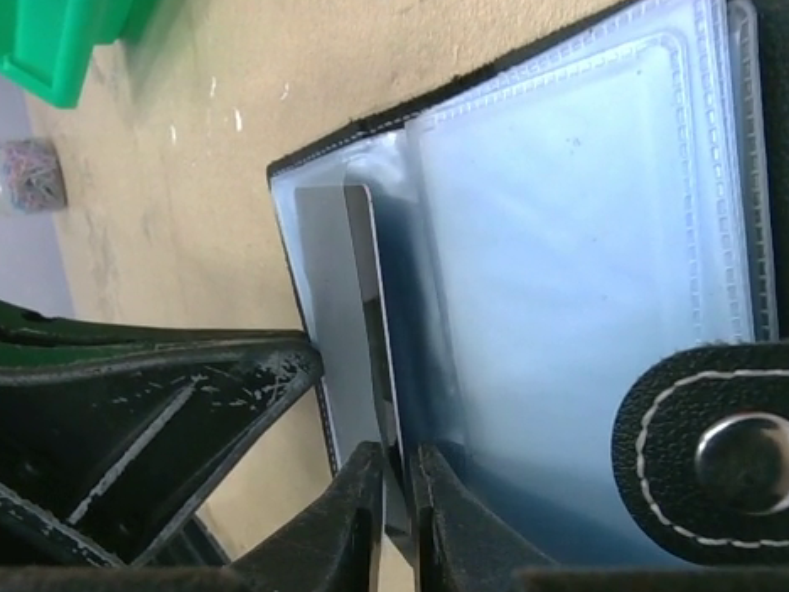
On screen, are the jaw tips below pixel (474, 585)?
No
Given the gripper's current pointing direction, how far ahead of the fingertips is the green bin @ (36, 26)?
0.176 m
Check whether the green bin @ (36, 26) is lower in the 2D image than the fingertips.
No
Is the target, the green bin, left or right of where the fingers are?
Left
